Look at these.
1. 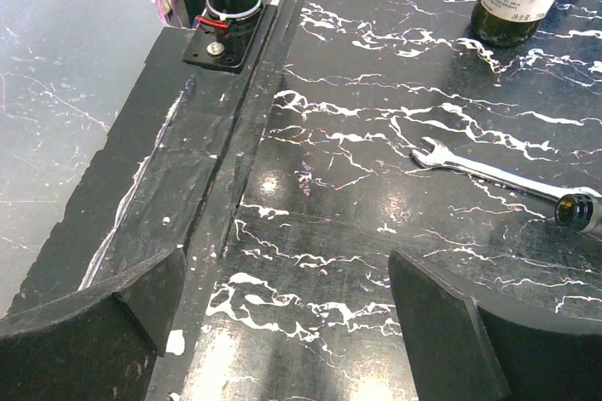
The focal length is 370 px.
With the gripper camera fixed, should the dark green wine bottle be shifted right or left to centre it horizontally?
left
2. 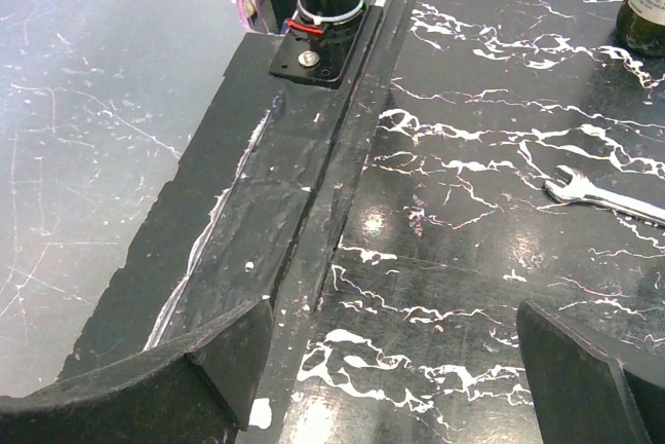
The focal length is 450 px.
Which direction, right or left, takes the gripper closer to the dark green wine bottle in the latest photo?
right
